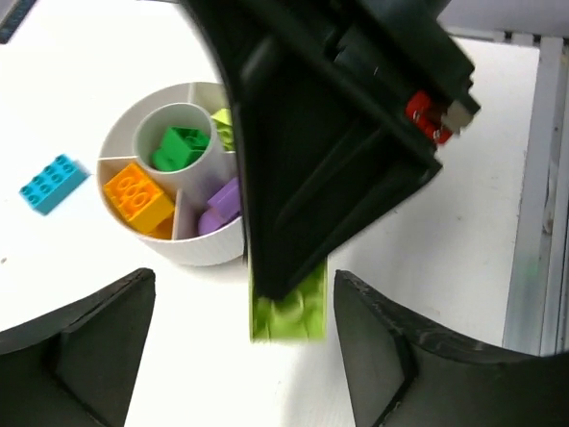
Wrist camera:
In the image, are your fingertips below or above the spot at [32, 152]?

The fingertips appear below the spot at [32, 152] in the image.

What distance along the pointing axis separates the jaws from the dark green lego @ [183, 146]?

Looks like 15 cm.

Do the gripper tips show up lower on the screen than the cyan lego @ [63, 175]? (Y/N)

Y.

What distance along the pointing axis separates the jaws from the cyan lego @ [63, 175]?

Looks like 22 cm.

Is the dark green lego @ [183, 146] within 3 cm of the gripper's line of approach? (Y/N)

N.

